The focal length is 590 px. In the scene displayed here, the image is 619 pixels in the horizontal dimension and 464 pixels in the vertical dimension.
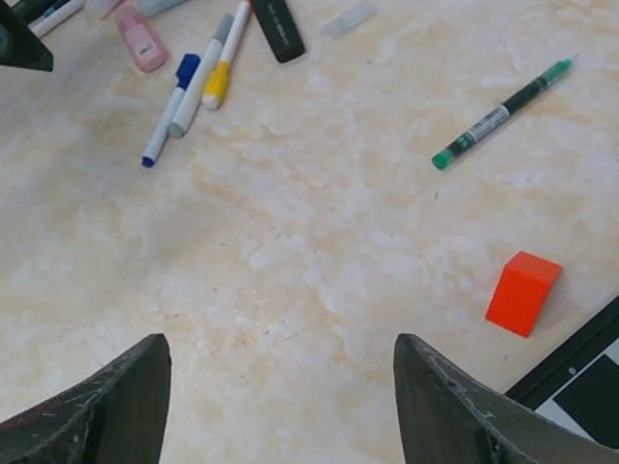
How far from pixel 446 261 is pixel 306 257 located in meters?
0.09

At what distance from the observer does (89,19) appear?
556 mm

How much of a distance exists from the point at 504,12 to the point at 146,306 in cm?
33.2

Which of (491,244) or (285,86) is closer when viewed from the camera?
(491,244)

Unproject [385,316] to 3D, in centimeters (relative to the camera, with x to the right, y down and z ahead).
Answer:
(4.5, 5.0, 34.6)

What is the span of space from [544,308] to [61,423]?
11.57 inches

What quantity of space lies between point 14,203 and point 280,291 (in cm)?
24.3

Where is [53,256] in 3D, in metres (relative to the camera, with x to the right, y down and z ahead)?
(-0.188, 0.018, 0.427)

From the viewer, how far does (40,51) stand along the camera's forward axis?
0.41 m

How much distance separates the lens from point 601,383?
0.924 feet

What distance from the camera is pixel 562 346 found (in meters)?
0.29

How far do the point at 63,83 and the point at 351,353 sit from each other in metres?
0.36

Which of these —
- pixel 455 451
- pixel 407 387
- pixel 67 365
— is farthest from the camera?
pixel 67 365

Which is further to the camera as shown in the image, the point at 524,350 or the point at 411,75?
the point at 411,75

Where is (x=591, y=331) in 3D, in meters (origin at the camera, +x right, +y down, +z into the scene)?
(0.142, 0.050, 0.295)

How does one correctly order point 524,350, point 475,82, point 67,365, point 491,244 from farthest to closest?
point 475,82
point 67,365
point 491,244
point 524,350

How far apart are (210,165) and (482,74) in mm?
203

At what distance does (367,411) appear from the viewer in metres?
0.32

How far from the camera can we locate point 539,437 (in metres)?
0.08

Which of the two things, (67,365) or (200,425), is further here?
(67,365)

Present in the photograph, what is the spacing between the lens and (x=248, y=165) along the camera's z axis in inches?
16.79

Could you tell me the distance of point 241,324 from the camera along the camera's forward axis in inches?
14.37

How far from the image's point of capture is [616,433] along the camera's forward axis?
26.9cm
